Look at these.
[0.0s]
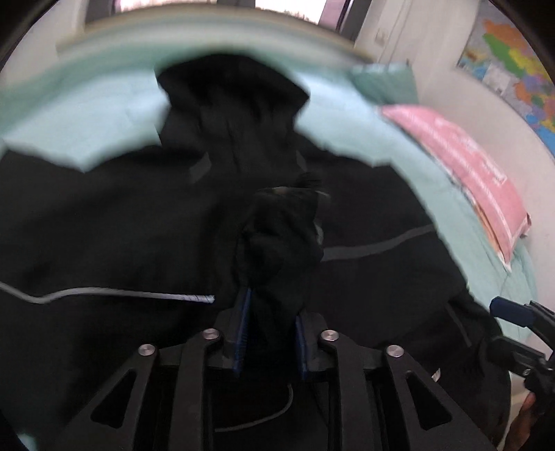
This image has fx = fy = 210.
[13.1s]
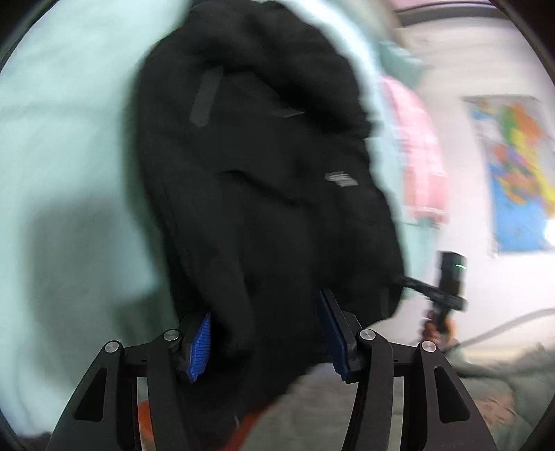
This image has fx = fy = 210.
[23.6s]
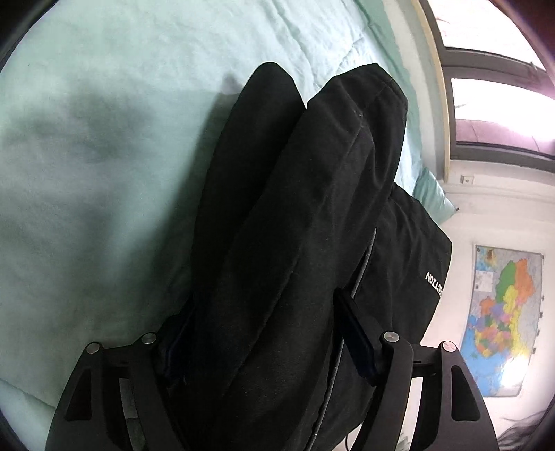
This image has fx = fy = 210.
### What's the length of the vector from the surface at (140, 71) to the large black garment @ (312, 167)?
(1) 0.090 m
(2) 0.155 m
1

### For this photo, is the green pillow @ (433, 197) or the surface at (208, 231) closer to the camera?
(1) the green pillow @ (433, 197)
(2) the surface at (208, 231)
2

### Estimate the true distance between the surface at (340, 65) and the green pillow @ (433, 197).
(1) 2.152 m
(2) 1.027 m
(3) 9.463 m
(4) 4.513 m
2

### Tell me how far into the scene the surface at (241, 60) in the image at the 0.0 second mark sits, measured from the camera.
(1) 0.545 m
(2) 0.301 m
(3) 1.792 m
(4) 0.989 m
2

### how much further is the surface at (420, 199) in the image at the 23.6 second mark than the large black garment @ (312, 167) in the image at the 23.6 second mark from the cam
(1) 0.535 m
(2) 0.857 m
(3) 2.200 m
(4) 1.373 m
2

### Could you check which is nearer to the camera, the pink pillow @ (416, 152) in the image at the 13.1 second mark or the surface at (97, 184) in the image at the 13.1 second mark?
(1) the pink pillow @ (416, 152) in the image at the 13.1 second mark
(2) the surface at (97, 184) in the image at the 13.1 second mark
2

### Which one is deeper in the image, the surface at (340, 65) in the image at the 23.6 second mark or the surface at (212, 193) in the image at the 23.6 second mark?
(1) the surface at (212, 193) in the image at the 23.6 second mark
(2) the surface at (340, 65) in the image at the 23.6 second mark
2

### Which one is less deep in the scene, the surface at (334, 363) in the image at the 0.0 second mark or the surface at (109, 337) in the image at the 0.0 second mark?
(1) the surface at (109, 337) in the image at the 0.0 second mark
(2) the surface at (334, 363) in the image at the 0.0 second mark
2

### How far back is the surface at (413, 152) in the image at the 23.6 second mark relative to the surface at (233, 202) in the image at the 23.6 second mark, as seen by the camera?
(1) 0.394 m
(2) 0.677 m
2

